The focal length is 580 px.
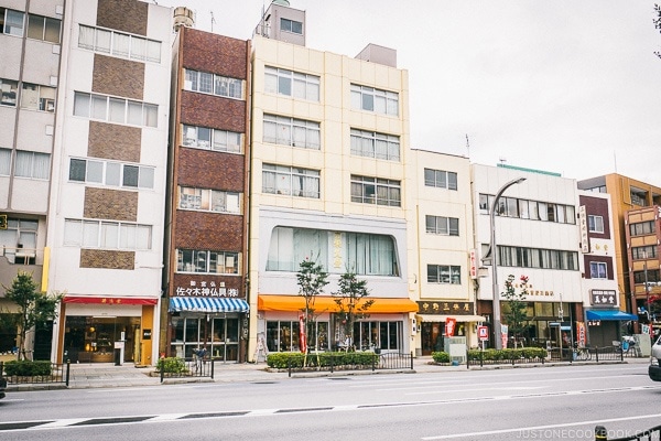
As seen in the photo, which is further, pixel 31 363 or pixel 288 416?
pixel 31 363

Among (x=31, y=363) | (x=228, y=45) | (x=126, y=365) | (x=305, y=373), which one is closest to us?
(x=31, y=363)

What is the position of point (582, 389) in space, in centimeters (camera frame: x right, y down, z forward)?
(798, 536, 1850)

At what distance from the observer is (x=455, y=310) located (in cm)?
4172

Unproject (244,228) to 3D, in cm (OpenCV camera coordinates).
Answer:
(-528, 50, 3566)

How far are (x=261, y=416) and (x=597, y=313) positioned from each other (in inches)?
1696

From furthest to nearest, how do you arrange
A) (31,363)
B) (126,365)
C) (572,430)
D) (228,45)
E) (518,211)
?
(518,211) > (228,45) > (126,365) > (31,363) > (572,430)

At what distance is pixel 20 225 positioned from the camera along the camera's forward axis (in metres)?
30.5

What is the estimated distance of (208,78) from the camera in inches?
1432

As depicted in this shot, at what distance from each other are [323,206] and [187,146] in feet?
31.2

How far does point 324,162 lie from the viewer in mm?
39094

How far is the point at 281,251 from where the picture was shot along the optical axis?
3709 centimetres

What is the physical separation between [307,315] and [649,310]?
3897 centimetres

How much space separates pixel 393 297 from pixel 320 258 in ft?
19.4

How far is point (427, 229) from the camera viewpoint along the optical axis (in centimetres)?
4234

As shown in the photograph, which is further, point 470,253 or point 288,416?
point 470,253

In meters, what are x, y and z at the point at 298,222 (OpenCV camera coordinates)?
(-2.08, 0.11, 37.44)

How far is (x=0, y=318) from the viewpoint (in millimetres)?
25156

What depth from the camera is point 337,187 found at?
39.2m

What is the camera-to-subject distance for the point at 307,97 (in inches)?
1564

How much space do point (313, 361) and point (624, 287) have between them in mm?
44459

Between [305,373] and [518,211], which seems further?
[518,211]

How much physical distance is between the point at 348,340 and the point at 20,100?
21613 mm
